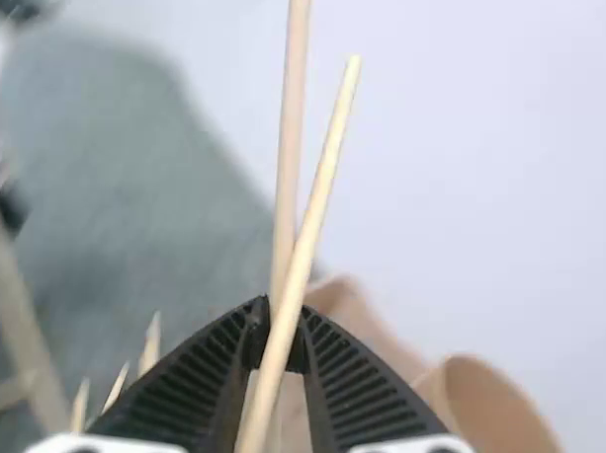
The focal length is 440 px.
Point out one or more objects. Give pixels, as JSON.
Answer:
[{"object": "basket", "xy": [352, 300]}]

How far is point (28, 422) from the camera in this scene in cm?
26.7

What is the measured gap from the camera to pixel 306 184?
0.539m

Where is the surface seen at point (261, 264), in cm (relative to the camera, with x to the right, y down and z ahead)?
(-4.7, 4.2, 50.2)

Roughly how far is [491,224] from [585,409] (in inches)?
7.43

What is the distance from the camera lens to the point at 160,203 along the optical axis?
1.578 feet

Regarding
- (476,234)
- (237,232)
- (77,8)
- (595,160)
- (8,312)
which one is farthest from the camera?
(77,8)

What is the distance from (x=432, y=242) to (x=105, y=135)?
382 millimetres

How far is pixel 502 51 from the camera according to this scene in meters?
0.406

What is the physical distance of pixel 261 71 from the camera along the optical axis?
557 mm

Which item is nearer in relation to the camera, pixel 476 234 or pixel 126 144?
pixel 476 234

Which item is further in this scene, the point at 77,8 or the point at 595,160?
the point at 77,8

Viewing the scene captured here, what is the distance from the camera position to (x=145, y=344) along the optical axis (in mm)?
349

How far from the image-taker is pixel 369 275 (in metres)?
0.510

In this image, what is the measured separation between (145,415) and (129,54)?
2.256 ft

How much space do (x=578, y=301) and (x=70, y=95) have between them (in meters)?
0.580

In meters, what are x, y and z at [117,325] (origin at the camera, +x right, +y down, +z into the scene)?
(-0.143, 0.076, 0.348)

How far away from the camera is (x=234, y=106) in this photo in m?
0.587
